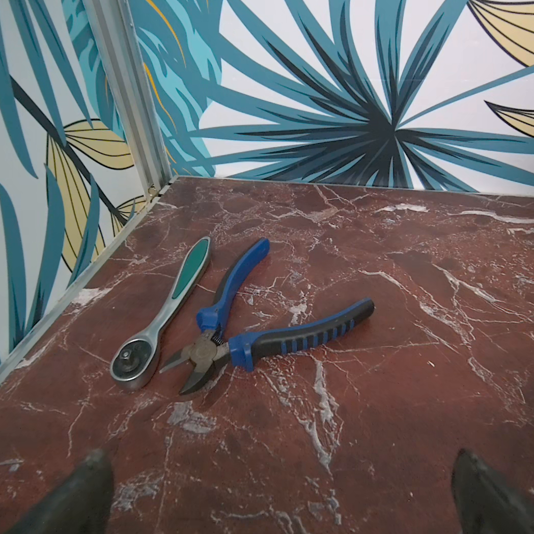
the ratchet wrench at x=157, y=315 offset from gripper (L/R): Left 3.9 inches
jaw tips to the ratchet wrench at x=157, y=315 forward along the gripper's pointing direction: 6.7 inches
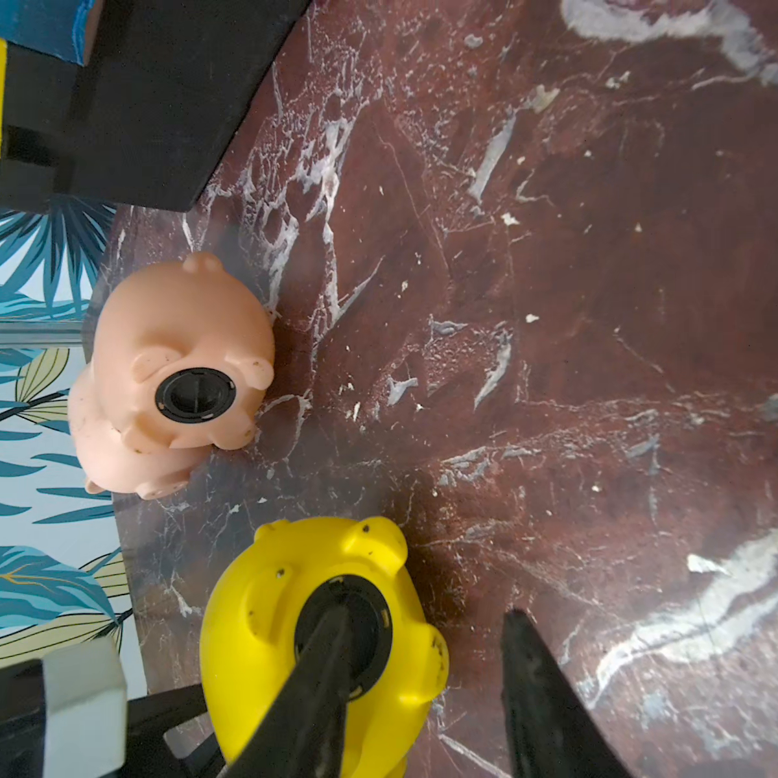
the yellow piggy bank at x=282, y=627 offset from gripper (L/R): Left 2.2 inches
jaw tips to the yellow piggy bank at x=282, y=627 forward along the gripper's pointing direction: 2.0 inches
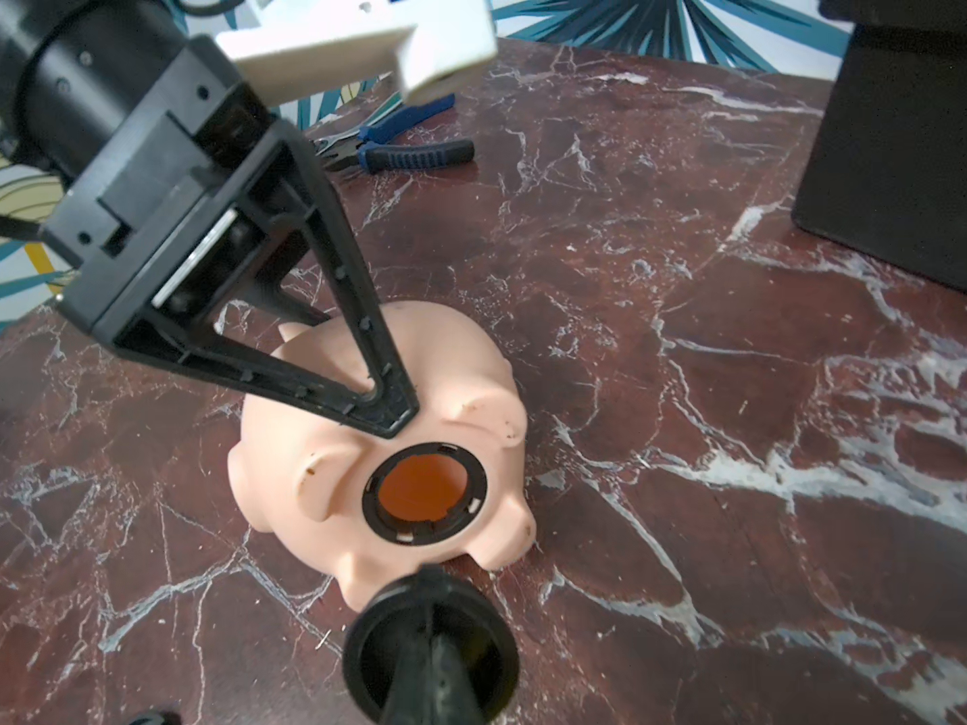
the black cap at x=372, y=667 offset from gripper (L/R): Left 0.5 inches
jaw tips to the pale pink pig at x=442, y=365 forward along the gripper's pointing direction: 3.0 inches
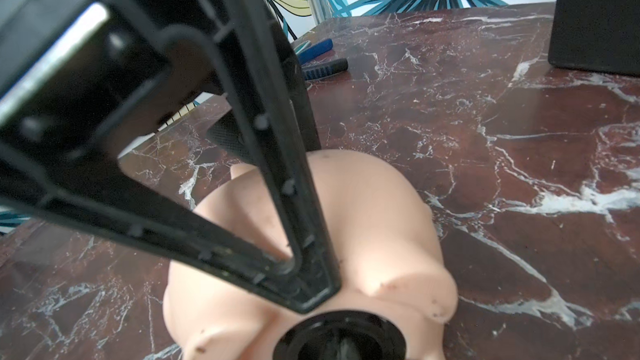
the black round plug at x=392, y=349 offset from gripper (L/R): Right 0.7 inches
